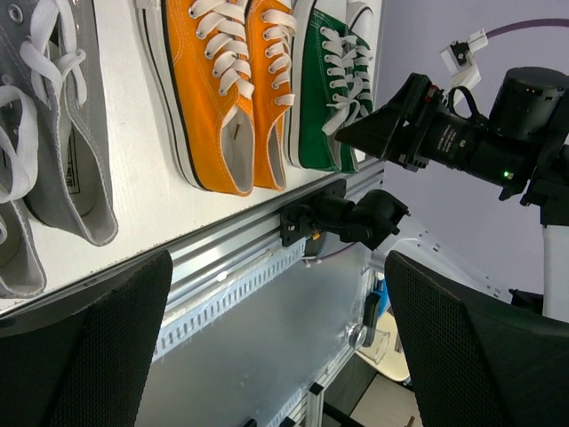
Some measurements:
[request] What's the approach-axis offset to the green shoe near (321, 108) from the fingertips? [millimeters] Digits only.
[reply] 334
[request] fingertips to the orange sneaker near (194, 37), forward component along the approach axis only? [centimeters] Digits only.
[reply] 22.8
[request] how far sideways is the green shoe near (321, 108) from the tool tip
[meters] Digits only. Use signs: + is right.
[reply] +0.055
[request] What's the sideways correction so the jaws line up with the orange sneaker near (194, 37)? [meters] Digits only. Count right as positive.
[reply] -0.073
